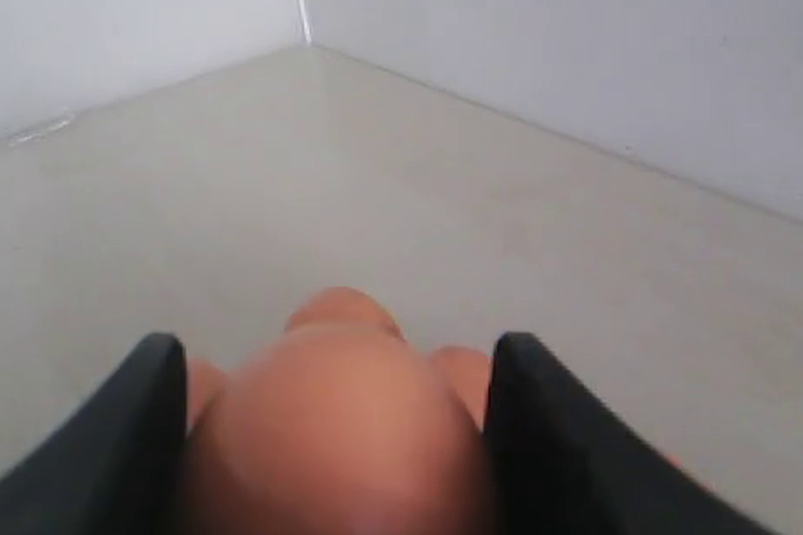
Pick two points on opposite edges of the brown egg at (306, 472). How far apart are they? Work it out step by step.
Physical size ≈ 3.5 cm
Edges: (183, 472), (489, 472)
Size in pixels = 489 − 183 = 306 px
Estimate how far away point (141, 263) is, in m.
0.46
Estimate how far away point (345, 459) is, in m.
0.09
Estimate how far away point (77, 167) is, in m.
0.61
